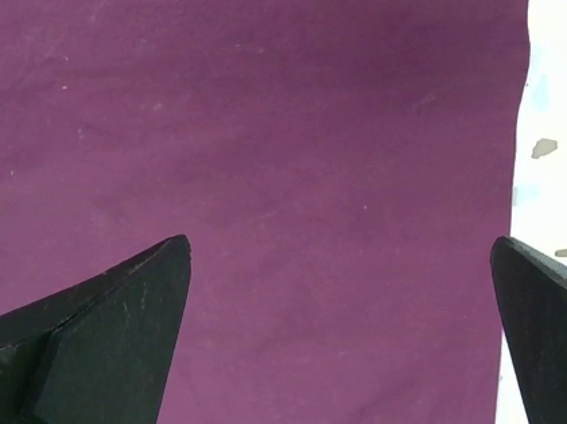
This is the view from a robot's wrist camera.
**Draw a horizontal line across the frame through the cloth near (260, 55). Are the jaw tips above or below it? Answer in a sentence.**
The jaw tips appear below the cloth near (260, 55) in the frame.

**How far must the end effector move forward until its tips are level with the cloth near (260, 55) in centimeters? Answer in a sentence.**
Along the tool axis, the cloth near (260, 55) sits beyond the tool tip by 8.3 centimetres.

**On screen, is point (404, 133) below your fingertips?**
No.

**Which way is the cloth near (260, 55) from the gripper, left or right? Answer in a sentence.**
To bring the tool in line with the cloth near (260, 55), nudge it left.

